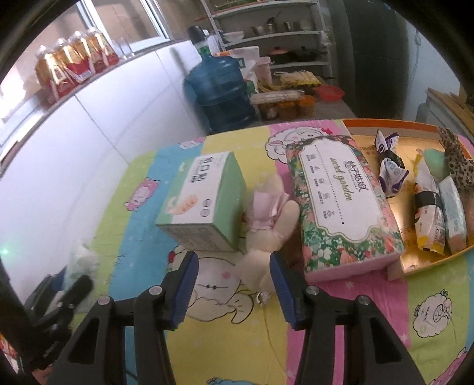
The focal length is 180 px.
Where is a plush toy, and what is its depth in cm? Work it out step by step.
Position in the image: (272, 215)
Endpoints: (248, 287), (282, 183)
Size in pixels = √((282 - 248)² + (287 - 183)²) = 109 px
True size ≈ 9.7 cm
Distance from the camera = focal length × true size / size in pixels = 180 × 9.7 / 109 = 16.0 cm
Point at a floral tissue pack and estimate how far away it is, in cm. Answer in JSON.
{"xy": [349, 227], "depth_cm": 11.1}
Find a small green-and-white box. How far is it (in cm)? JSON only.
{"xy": [201, 211], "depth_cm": 15.3}
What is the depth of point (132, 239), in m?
0.259
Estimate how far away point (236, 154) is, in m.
0.291
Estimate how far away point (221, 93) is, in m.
0.746
